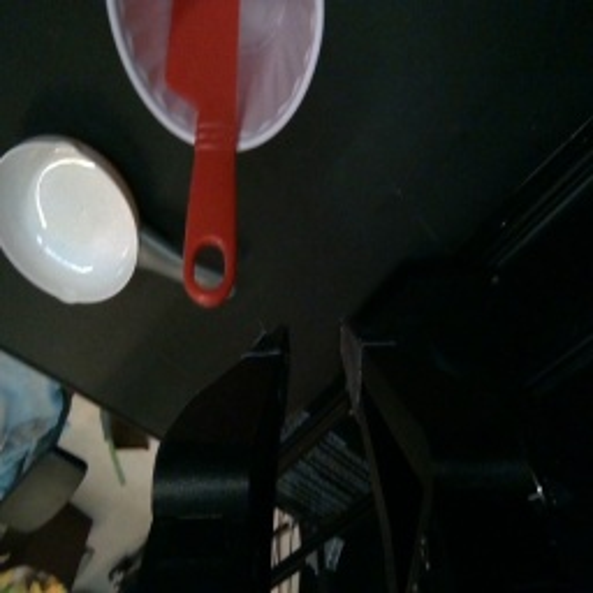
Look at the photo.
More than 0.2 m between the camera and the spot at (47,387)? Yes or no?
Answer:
Yes.
